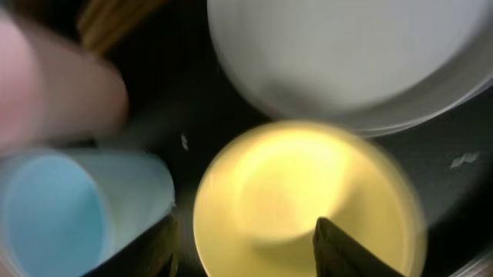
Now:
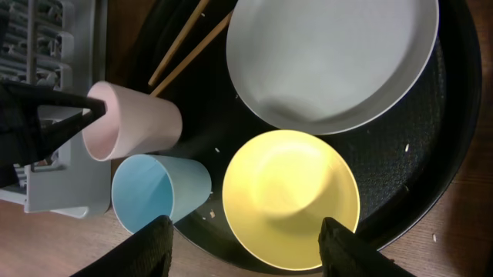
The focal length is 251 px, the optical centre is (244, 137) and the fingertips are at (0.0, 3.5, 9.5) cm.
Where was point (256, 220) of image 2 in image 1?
[241, 248]
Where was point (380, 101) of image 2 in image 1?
[447, 86]
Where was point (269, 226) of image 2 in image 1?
[256, 254]
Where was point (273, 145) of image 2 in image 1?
[265, 146]
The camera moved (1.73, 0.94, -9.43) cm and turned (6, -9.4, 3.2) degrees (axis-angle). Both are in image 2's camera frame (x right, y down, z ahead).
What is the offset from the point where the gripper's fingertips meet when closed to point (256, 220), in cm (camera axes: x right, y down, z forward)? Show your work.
Match in image 1: (241, 248)
Lens distortion: small
Without the rotation = (241, 248) rotated by (-6, 9.4, -3.2) degrees = (291, 282)
Disparity in y = 282 - 220 = 62 px
Pixels from centre = 282 - 137 = 145 px
Depth = (focal length * move down - pixels from centre * move ahead) / disparity = (251 * 0.94 - 145 * (-9.43)) / 62 = (235.94 - (-1367.35)) / 62 = 1603.29 / 62 = 25.9 cm
Right of the camera = (x - centre x) * depth / focal length = (256 - 244) * 25.9 / 251 = 1.2 cm
Down from the camera = (y - centre y) * depth / focal length = (220 - 137) * 25.9 / 251 = 8.6 cm
From the fingertips = (right, down, depth) - fingertips = (1.2, 8.6, 25.9) - (0.0, 3.5, 9.5) = (1.2, 5.1, 16.4) cm
If I closed now, would that point be between the fingertips? no
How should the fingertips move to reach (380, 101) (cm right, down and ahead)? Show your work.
Match in image 1: (447, 86)
Lens distortion: small
Without the rotation = (447, 86) rotated by (-6, 9.4, -3.2) degrees = (518, 93)
Disparity in x = 518 - 380 = 138 px
Pixels from centre = 518 - 244 = 274 px
Depth = (focal length * move right - pixels from centre * move ahead) / disparity = (251 * 1.73 - 274 * (-9.43)) / 138 = (434.23 - (-2583.82)) / 138 = 3018.05 / 138 = 21.9 cm
Right of the camera: about 12.1 cm
Down from the camera: about -3.1 cm
From the fingertips = (right, down, depth) - fingertips = (12.1, -3.1, 21.9) - (0.0, 3.5, 9.5) = (12.1, -6.6, 12.4) cm
If I closed now, would that point be between the fingertips? no
